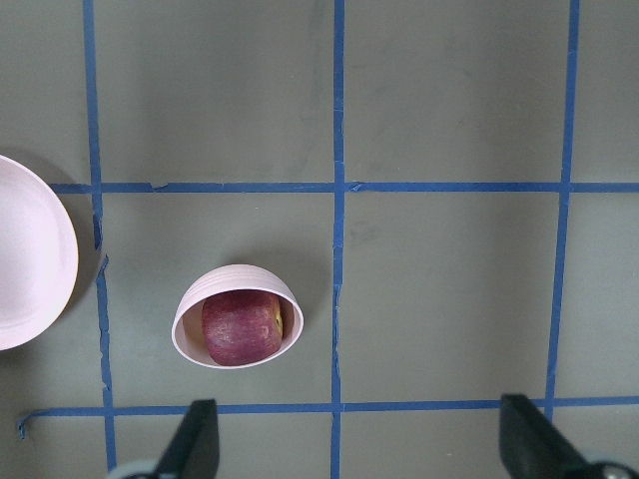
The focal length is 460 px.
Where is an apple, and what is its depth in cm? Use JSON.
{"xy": [243, 318], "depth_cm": 41.8}
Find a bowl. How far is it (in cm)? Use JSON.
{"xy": [38, 243], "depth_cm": 46.8}
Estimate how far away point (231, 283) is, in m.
0.408
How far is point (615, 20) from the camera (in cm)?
46.5
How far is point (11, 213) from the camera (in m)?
0.463
